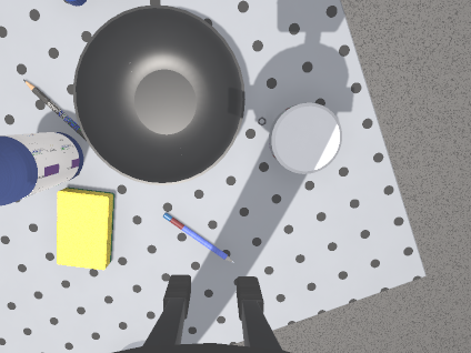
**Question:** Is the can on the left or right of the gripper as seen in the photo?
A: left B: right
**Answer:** B

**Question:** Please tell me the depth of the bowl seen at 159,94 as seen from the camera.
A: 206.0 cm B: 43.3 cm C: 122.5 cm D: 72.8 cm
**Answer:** B

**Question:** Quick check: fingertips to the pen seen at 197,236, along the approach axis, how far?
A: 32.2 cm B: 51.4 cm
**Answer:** A

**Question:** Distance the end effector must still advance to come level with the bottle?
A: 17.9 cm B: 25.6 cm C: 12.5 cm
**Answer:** A

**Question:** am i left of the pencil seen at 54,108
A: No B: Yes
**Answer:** A

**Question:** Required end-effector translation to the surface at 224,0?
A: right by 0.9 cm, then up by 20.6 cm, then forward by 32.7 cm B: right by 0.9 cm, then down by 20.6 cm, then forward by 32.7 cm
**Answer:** A

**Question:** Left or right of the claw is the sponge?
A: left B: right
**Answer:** A

